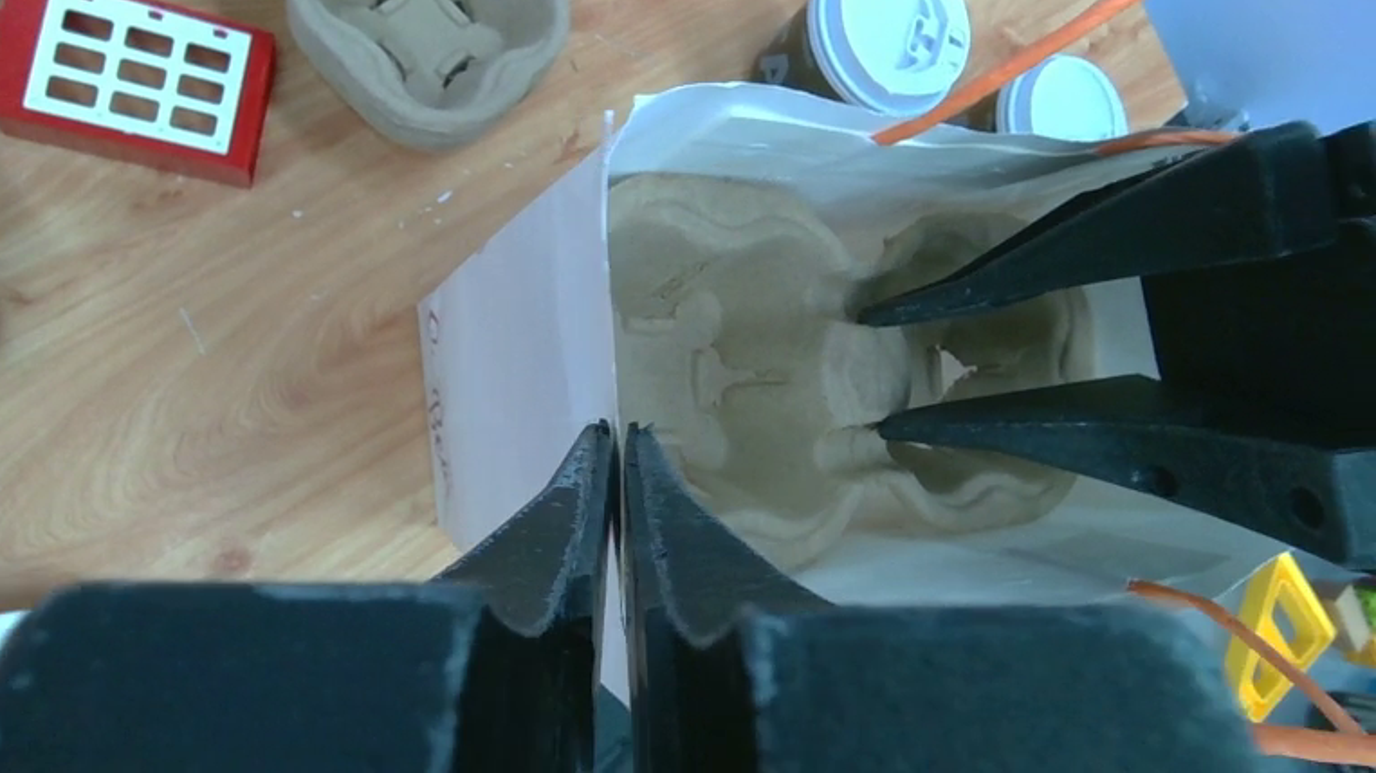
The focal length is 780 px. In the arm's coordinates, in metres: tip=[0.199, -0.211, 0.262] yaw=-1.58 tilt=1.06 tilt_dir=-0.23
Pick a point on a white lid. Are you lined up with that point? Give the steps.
White lid: pixel (889, 29)
Going straight down, the gripper lands at: (528, 440)
Offset right in the image ≈ 0.198 m
Offset up in the image ≈ 0.206 m
Image right, in the arm's axes = (cos(yaw), sin(yaw)) = (cos(-1.58), sin(-1.58)) = (-0.009, -1.000)
Image up, in the arm's axes = (-sin(yaw), cos(yaw)) = (1.000, -0.009)
Move = offset right * image right + offset up * image up = 0.198 * (-0.009, -1.000) + 0.206 * (1.000, -0.009) = (0.204, -0.200) m
New position = tip + move = (0.199, -0.211) + (0.204, -0.200) = (0.403, -0.411) m
Distance to move = sqrt(0.204^2 + (-0.200)^2) = 0.286 m
Lined up (within 0.02 m)? 0.286 >= 0.02, so no
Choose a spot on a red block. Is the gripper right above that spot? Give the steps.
Red block: pixel (125, 78)
Going straight down, the gripper lands at: (528, 440)
Offset right in the image ≈ -0.134 m
Offset up in the image ≈ 0.145 m
Image right, in the arm's axes = (cos(yaw), sin(yaw)) = (cos(-1.58), sin(-1.58)) = (-0.009, -1.000)
Image up, in the arm's axes = (-sin(yaw), cos(yaw)) = (1.000, -0.009)
Move = offset right * image right + offset up * image up = -0.134 * (-0.009, -1.000) + 0.145 * (1.000, -0.009) = (0.146, 0.133) m
New position = tip + move = (0.199, -0.211) + (0.146, 0.133) = (0.345, -0.078) m
Distance to move = sqrt(0.146^2 + 0.133^2) = 0.197 m
Lined up (within 0.02 m)? 0.197 >= 0.02, so no
